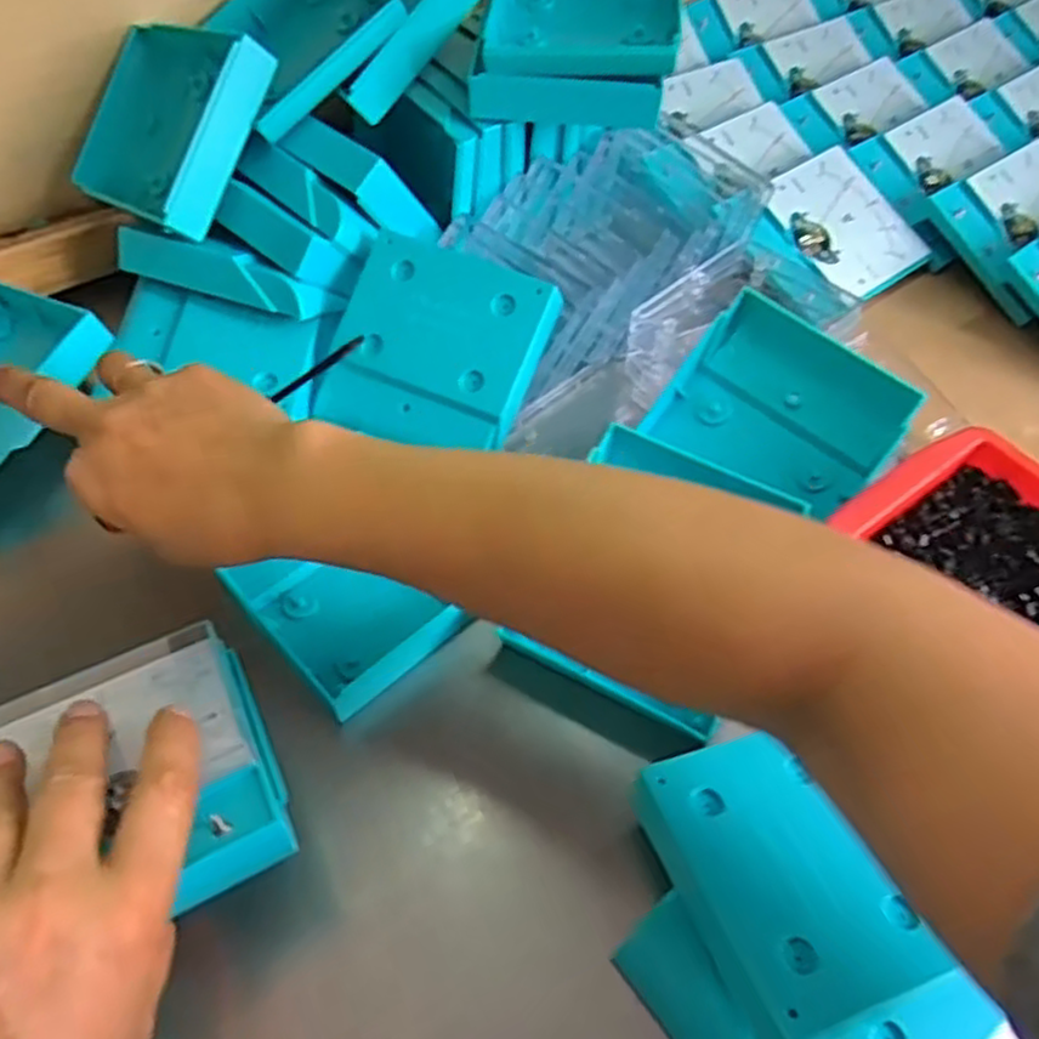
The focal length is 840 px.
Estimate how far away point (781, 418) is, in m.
0.396
